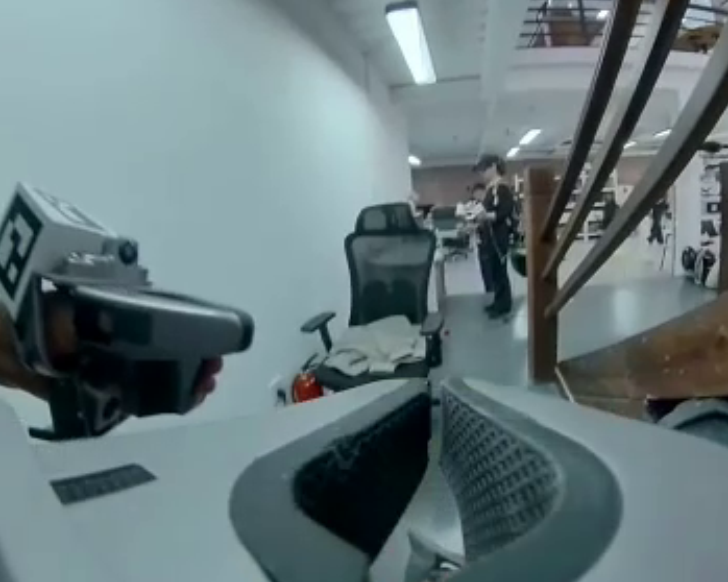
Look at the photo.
the surface at (213,330) ↔ the surface at (301,299) distance: 1.60 m.
the surface at (472,26) distance to camera: 2.03 m.
distant one of the surface at (301,299), the surface at (213,330): The surface at (301,299).
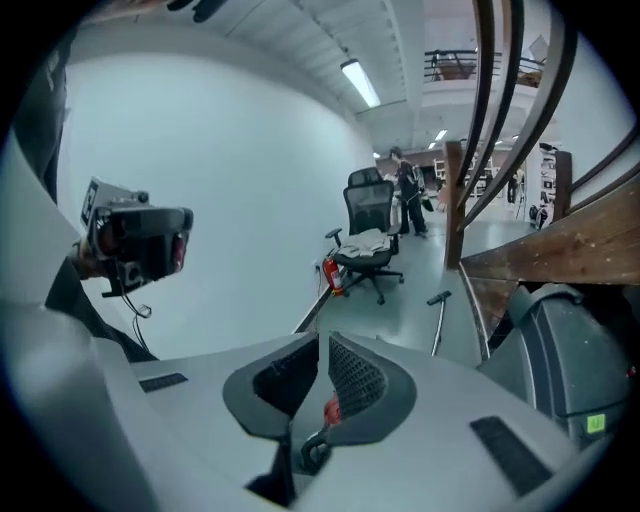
the surface at (345,170) ↔ the surface at (417,192) distance: 1.36 m.
the surface at (345,170) distance to camera: 2.08 m.
distant one of the surface at (319,313), the surface at (218,154): The surface at (319,313).
